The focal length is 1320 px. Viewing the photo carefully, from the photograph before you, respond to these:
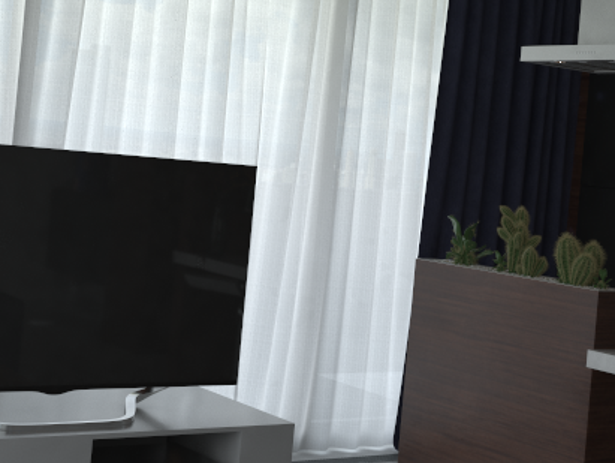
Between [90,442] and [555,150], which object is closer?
[90,442]

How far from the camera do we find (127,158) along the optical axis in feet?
13.2

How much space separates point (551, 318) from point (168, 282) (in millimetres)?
1457

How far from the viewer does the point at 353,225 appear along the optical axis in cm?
618

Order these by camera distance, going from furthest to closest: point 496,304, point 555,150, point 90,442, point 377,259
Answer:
point 555,150 → point 377,259 → point 496,304 → point 90,442

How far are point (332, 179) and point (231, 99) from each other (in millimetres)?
622

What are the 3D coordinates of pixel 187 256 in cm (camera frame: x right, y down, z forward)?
(-37, 8, 416)

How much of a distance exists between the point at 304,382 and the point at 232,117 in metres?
1.25

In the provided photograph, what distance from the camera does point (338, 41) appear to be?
600cm

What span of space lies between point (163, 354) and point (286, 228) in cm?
180

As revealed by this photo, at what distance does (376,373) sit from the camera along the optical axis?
6296 millimetres

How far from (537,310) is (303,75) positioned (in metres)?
1.66

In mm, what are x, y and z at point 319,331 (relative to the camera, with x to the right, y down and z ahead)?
(58, 454, 6104)

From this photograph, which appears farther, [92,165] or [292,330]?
[292,330]

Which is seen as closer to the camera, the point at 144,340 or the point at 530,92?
the point at 144,340

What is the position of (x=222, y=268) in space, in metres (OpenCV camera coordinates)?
(-0.27, 0.12, 4.23)

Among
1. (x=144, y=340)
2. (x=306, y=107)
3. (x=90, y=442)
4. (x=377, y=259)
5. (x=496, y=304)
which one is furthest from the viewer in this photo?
(x=377, y=259)

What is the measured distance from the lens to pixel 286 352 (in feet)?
19.6

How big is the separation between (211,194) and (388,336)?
7.50 ft

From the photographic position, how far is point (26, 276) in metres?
3.88

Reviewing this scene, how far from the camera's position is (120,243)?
4.03 metres

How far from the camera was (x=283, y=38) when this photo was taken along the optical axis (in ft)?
19.1

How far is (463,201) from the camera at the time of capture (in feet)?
20.9
